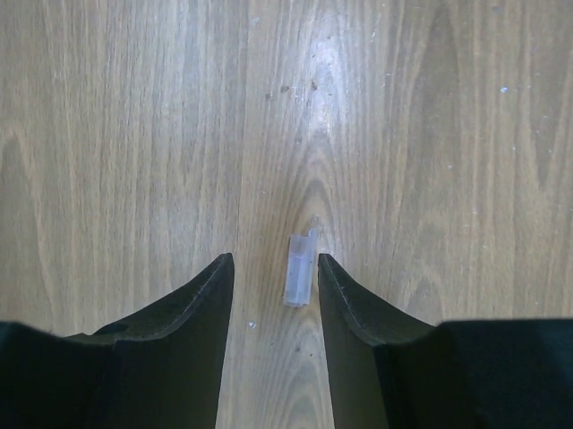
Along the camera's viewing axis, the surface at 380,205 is 205 millimeters out.
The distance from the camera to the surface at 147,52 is 193 millimeters.
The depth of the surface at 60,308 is 200 millimeters.
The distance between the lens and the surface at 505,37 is 202 millimeters.
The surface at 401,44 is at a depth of 200 millimeters.
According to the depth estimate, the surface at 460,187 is 206 millimeters from the camera.
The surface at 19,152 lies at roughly 193 millimeters from the camera.
